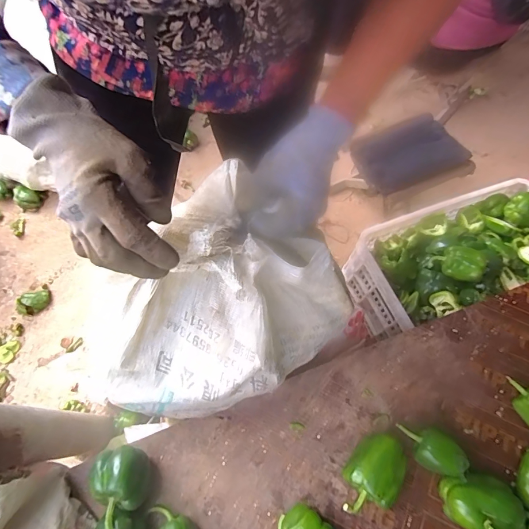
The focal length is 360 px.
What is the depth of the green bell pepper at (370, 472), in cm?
56.7
